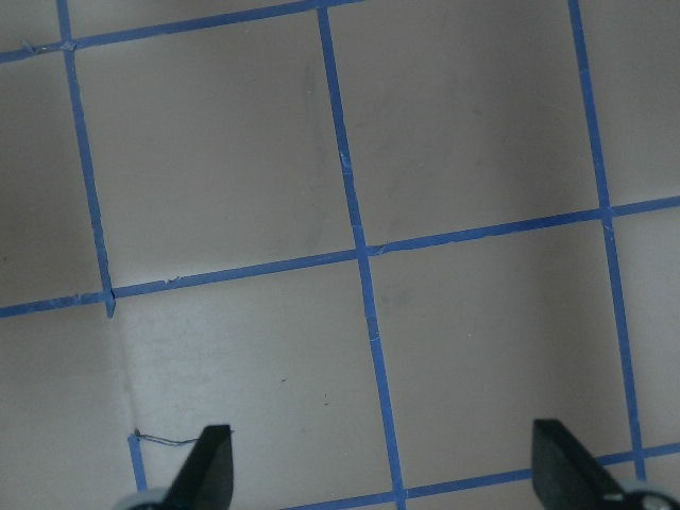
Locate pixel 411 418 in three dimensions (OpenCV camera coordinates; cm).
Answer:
(6.7, 15.8, 47.9)

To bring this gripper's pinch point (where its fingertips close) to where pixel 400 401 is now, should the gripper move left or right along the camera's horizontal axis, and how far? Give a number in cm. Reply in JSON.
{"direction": "right", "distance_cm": 4.4}

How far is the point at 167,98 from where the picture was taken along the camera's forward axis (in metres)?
0.466

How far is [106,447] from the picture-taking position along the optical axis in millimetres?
478

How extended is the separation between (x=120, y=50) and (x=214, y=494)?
0.457m

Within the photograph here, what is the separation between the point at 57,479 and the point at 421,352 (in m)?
0.375

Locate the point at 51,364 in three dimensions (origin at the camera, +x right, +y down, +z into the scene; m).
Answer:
(-0.280, 0.106, 0.474)

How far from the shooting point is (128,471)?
479 millimetres

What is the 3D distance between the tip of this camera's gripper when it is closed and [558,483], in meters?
0.055

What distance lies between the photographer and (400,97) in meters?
0.468

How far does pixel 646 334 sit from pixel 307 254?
1.108 ft

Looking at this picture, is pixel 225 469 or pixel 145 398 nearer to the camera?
pixel 225 469

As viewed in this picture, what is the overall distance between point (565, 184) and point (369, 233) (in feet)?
0.635

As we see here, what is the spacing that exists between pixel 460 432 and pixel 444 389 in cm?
4.6

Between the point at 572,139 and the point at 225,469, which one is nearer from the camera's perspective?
the point at 225,469

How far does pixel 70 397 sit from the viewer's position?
1.561 ft

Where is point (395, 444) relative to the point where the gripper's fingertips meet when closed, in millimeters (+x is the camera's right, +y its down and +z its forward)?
(40, 127, 320)

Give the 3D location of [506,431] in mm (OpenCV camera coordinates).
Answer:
(160, 172, 481)

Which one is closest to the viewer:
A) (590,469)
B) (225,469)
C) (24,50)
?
(590,469)

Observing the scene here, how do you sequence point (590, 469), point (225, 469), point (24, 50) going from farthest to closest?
point (24, 50) > point (225, 469) > point (590, 469)

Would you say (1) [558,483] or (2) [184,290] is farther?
(2) [184,290]

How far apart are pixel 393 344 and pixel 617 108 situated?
31.1 centimetres

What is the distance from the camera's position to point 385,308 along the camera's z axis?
18.72 inches

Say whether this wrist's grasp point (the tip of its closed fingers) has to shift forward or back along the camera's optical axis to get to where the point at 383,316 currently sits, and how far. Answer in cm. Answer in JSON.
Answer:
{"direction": "forward", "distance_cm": 31.6}

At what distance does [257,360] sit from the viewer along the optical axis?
0.476 meters

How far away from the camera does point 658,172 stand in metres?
0.473

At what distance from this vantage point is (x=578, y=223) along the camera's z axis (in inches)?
18.65
